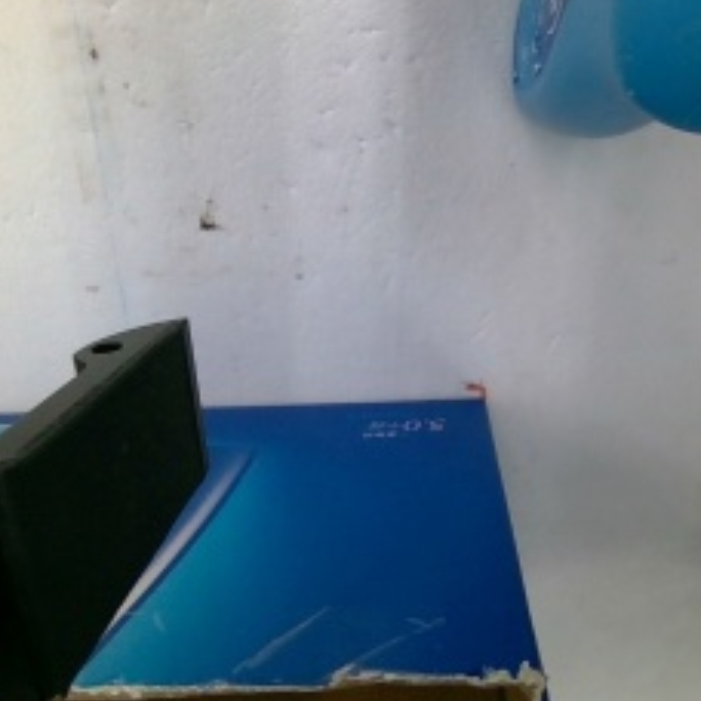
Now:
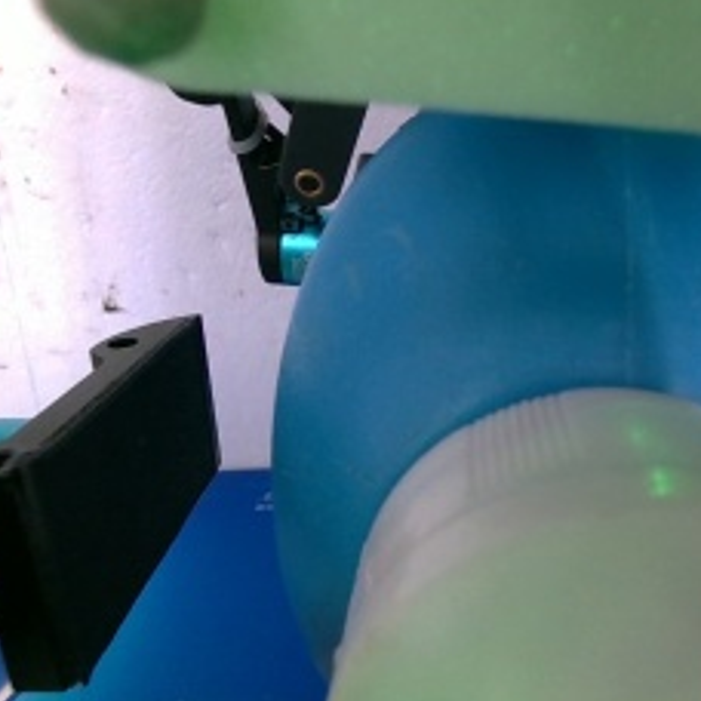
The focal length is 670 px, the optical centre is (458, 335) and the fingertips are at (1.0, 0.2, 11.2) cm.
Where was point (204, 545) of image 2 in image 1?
[302, 467]
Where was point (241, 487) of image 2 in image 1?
[340, 419]
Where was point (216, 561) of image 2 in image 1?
[319, 480]
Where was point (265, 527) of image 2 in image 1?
[380, 450]
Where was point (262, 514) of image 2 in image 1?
[372, 441]
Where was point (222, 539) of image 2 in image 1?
[332, 462]
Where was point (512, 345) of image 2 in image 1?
out of view
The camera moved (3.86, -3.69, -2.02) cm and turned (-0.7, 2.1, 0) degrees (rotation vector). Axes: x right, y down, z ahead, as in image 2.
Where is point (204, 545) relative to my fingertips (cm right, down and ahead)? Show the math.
Same point in image 1: (302, 467)
Lens distortion: small
Corrected for the turn = (302, 467) rotated by (0.7, -2.1, 0) degrees = (276, 460)
Parallax in y = 460 - 545 = -85 px
Pixels from centre = 460 - 335 = 125 px
Depth = (focal length · move down - pixels from centre · move ahead) / parallax = (670 · (-3.69) - 125 · (-2.02)) / (-85) = (-2472.3 - (-252.5)) / (-85) = -2219.8 / (-85) = 26.1 cm
Right of the camera ≈ -10.0 cm
Down from the camera ≈ 8.3 cm
Offset = (right, down, depth) - fingertips = (-10.0, 8.3, 26.1) - (1.0, 0.2, 11.2) = (-11.0, 8.1, 14.9) cm
Is that point where the fingertips would close? no
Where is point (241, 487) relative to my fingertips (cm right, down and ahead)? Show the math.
Same point in image 1: (340, 419)
Lens distortion: small
Corrected for the turn = (340, 419) rotated by (0.7, -2.1, 0) degrees = (315, 411)
Parallax in y = 411 - 487 = -76 px
Pixels from centre = 411 - 335 = 76 px
Depth = (focal length · move down - pixels from centre · move ahead) / parallax = (670 · (-3.69) - 76 · (-2.02)) / (-76) = (-2472.3 - (-153.52)) / (-76) = -2318.78 / (-76) = 30.5 cm
Right of the camera = (x - centre x) · depth / focal length = (241 - 458) · 30.5 / 670 = -9.9 cm
Down from the camera = (y - centre y) · depth / focal length = (487 - 335) · 30.5 / 670 = 6.9 cm
Offset = (right, down, depth) - fingertips = (-9.9, 6.9, 30.5) - (1.0, 0.2, 11.2) = (-10.9, 6.7, 19.3) cm
Is that point where the fingertips would close? no
